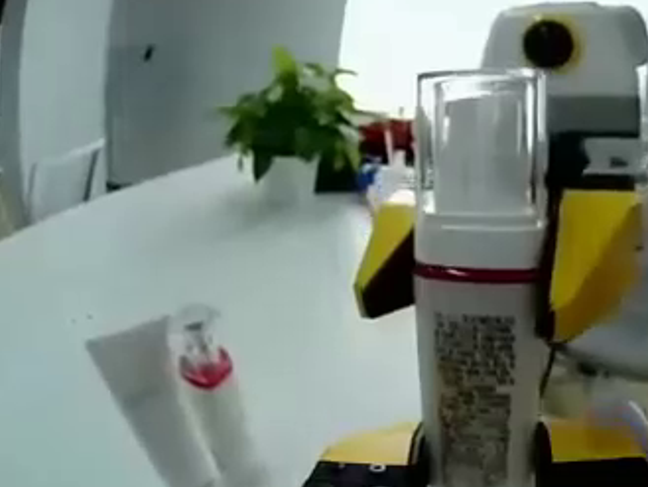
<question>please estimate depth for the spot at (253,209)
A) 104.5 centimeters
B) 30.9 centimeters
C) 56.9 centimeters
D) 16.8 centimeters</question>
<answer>A)</answer>
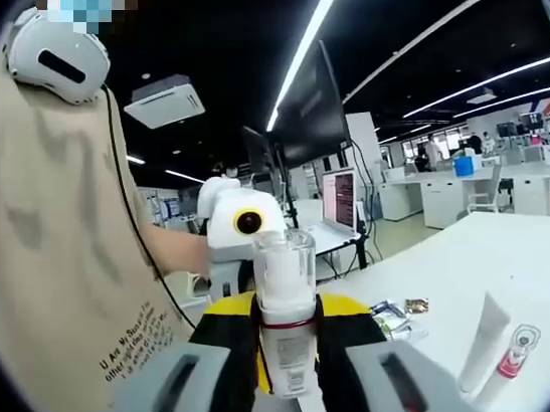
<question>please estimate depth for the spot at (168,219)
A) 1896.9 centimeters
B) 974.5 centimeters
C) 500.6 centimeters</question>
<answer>C)</answer>
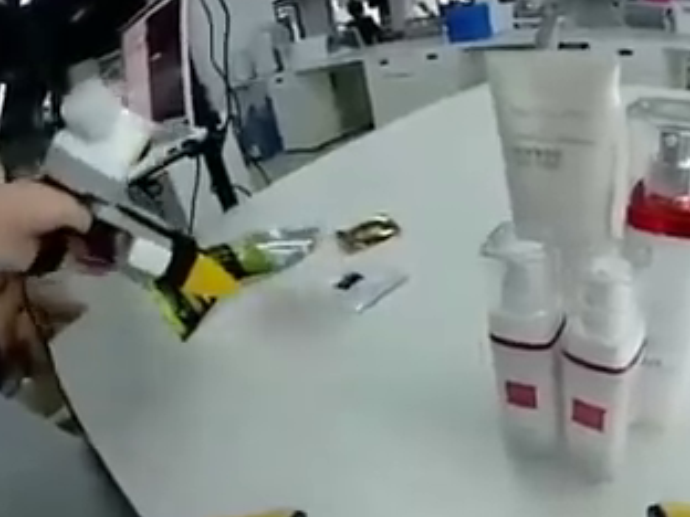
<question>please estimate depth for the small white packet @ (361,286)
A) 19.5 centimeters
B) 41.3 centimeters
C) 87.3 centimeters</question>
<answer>B)</answer>
